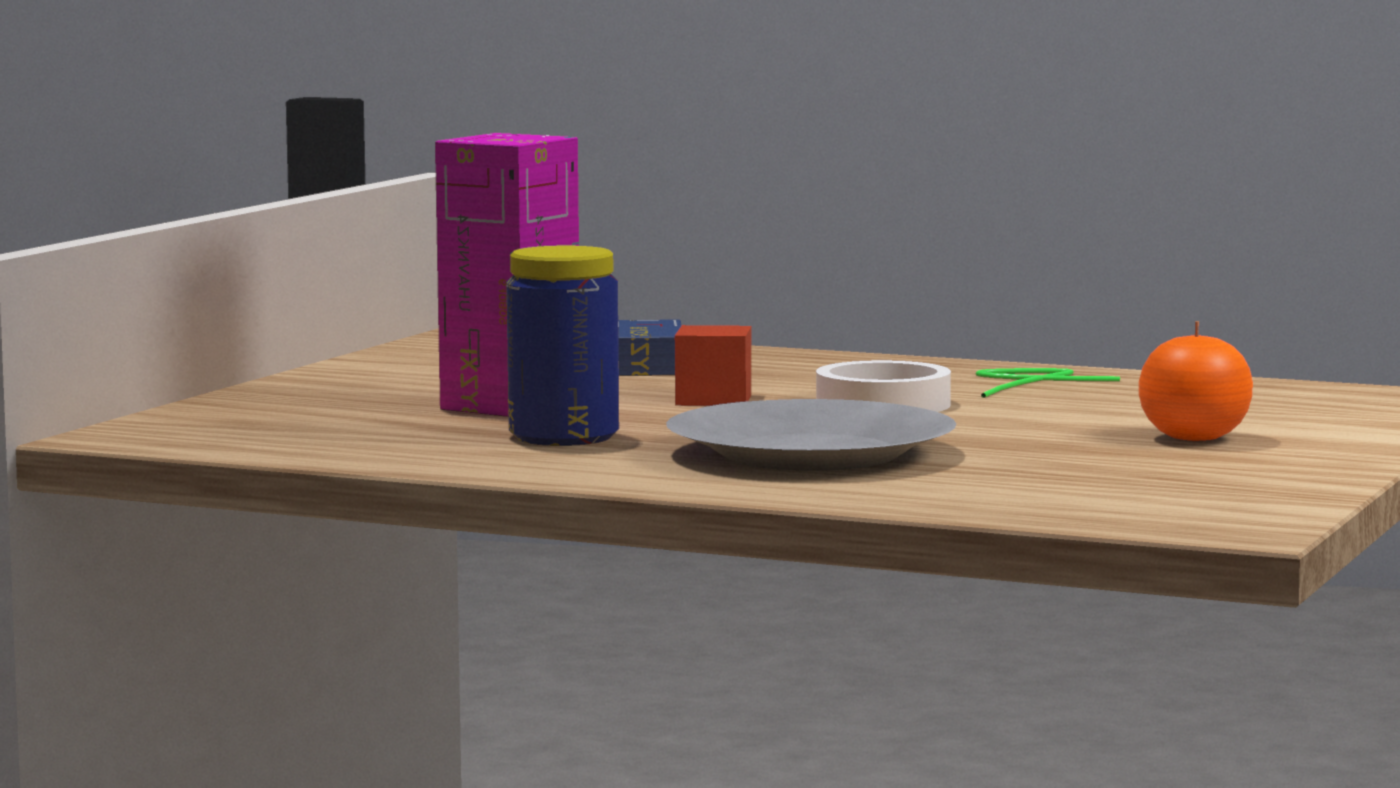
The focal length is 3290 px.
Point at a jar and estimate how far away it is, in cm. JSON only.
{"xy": [562, 346], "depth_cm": 213.8}
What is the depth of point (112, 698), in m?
2.286
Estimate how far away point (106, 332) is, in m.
2.251
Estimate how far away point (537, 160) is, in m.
2.248
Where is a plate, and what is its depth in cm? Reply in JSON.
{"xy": [811, 432], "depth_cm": 217.4}
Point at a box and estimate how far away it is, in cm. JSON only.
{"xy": [647, 347], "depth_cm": 243.2}
